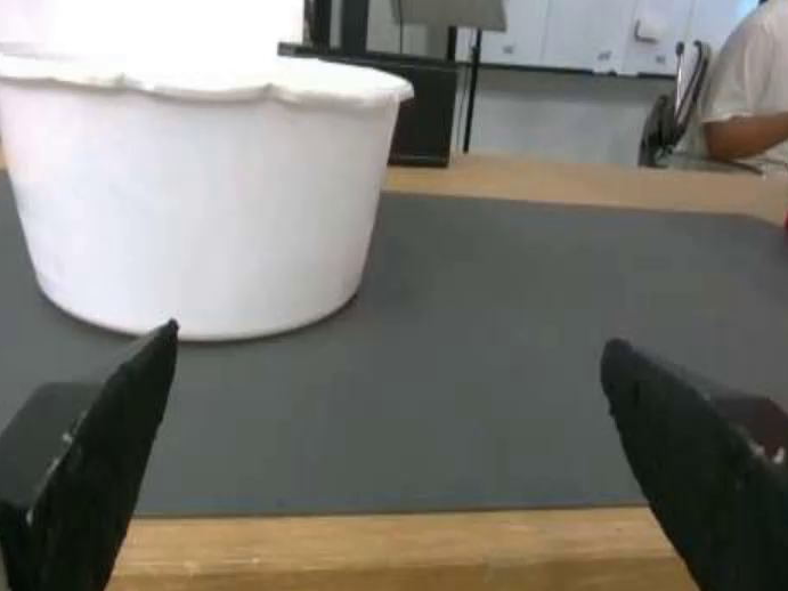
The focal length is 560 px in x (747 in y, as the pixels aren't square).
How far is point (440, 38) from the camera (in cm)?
263.5
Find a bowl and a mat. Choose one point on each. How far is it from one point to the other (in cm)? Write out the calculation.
Bowl: at (192, 188), depth ≈ 24.1 cm
Mat: at (482, 345), depth ≈ 30.4 cm
Gap in the image plane ≈ 15.1 cm
Depth gap = 30.4 - 24.1 = 6.3 cm
Straight-line distance = sqrt(gap in the image plane^2 + depth gap^2) = sqrt(15.1^2 + 6.3^2) = 16.4 cm
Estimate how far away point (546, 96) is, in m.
3.04
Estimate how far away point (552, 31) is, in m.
2.76
